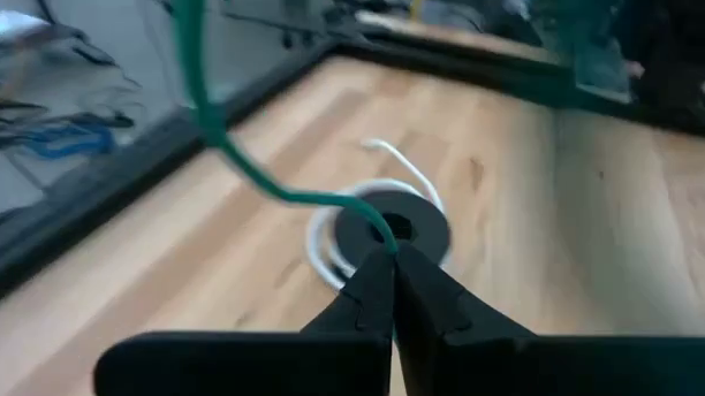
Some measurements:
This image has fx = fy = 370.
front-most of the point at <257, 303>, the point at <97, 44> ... The point at <257, 303>
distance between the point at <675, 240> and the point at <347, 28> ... 0.411 meters
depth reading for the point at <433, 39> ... 0.470 meters
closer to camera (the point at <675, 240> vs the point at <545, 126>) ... The point at <675, 240>
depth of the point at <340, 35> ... 0.470 meters
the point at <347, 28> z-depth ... 0.483 meters
